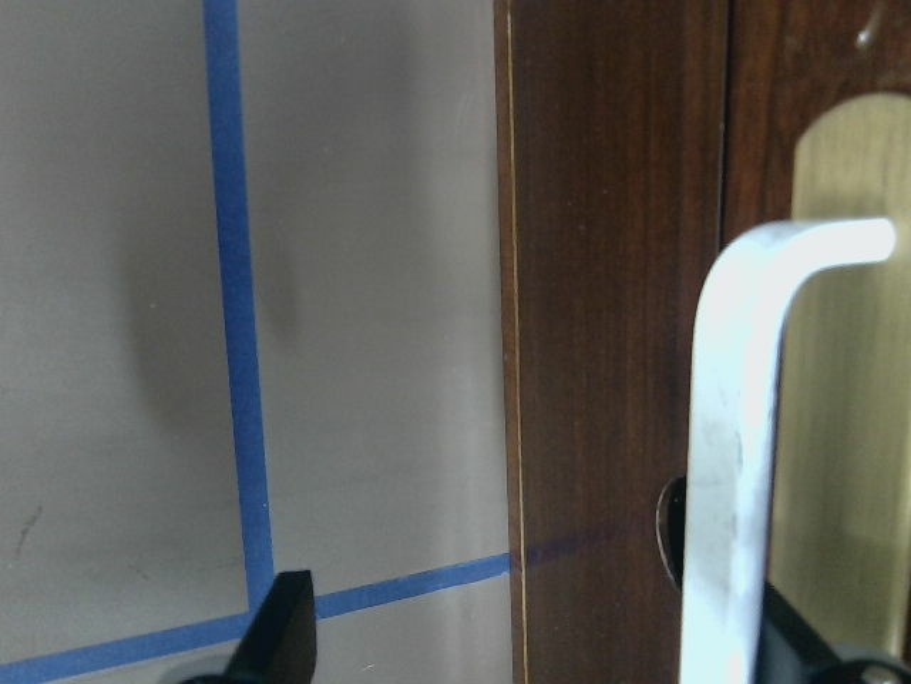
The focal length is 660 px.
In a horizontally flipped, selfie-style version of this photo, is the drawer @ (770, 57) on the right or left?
Left
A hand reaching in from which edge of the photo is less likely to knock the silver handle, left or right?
Left
